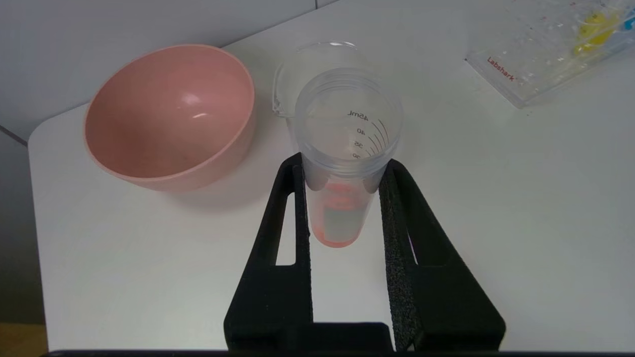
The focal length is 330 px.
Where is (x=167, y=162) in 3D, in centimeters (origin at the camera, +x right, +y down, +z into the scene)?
(-15.1, -1.6, 32.7)

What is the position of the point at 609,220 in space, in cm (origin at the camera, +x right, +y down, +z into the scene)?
(25.9, 3.8, 28.9)

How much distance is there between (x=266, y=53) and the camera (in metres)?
0.406

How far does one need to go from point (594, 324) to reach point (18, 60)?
562mm

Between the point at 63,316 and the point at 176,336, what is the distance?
0.359ft

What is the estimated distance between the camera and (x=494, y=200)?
0.304 meters

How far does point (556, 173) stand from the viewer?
31.2cm

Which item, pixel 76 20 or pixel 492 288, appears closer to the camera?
pixel 492 288

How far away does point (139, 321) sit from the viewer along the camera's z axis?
278 mm

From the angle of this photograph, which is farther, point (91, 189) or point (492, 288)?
point (91, 189)

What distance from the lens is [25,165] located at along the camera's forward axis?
0.412 m

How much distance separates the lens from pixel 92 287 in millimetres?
294

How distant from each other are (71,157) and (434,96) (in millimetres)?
409

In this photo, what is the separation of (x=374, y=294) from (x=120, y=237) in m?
0.247

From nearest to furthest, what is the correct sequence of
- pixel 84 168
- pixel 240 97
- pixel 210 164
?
pixel 210 164 < pixel 240 97 < pixel 84 168

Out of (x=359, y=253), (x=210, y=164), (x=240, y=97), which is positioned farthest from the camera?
(x=240, y=97)

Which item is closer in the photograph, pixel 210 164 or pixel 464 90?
pixel 210 164

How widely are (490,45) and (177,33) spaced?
368 millimetres

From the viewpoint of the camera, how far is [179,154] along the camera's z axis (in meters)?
0.332

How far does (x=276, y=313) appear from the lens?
2.73 inches

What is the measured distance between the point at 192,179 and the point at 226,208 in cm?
6.1

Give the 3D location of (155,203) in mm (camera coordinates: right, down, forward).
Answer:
(-165, 25, 328)

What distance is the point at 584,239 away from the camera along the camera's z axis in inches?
11.15
